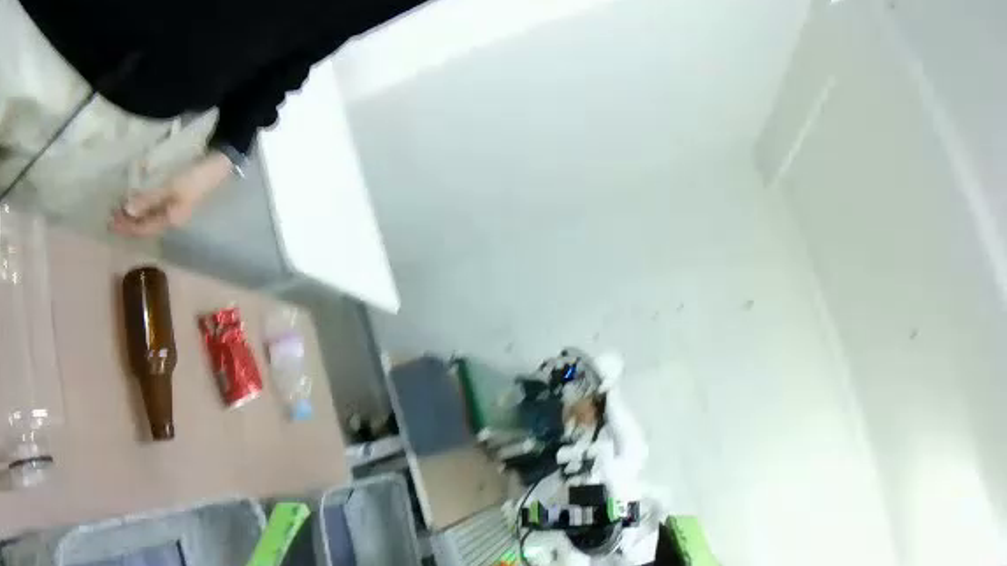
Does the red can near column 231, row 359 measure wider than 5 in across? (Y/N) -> N
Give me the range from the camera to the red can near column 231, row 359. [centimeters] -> 79.1 cm
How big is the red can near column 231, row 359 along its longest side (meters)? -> 0.123 m
